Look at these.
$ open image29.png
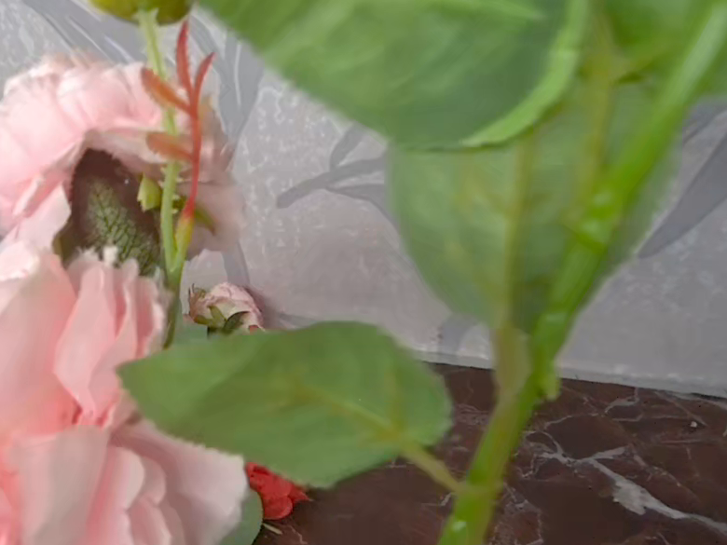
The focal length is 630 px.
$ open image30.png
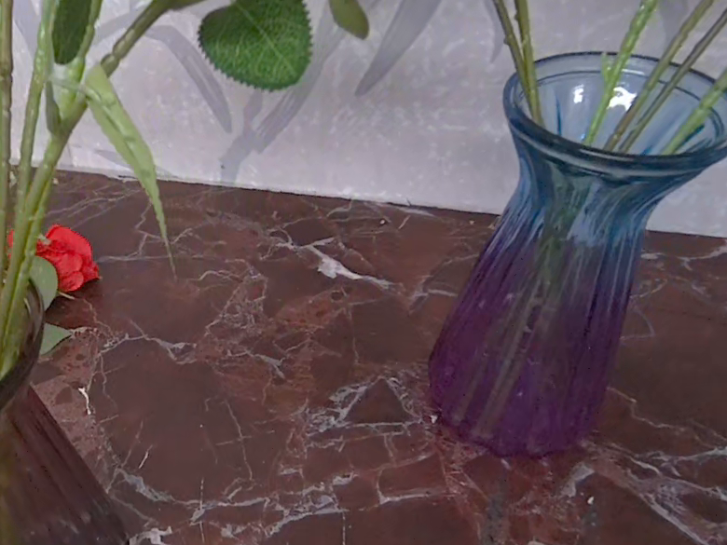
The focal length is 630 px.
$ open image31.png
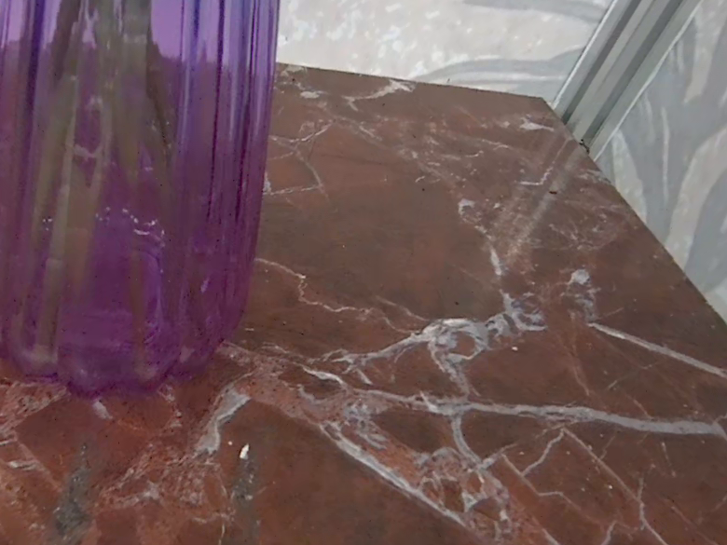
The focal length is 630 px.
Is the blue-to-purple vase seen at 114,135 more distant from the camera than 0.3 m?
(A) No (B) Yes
A
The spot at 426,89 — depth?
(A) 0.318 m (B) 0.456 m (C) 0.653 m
B
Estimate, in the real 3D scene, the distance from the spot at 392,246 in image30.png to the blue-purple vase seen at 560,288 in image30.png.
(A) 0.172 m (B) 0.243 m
B
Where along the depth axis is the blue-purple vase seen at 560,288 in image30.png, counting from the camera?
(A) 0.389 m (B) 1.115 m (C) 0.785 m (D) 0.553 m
A
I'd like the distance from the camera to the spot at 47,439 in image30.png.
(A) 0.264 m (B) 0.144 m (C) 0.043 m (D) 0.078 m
A
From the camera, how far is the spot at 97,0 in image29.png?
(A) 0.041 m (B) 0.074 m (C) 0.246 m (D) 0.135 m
D
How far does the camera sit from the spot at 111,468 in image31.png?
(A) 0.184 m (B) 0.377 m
A
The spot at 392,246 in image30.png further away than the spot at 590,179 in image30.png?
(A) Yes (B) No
A
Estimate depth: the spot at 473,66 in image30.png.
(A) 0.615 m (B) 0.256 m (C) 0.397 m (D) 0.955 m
A
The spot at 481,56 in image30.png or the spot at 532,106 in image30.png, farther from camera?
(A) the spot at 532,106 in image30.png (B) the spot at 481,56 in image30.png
B
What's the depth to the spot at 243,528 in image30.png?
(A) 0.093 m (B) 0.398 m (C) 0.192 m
B
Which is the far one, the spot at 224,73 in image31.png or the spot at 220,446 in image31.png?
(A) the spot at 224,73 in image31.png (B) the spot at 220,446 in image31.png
B
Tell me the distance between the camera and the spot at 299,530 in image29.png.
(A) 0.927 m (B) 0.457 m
B
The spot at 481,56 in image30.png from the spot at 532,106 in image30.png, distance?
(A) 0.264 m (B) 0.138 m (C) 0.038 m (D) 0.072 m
A
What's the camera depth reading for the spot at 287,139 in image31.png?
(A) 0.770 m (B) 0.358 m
B
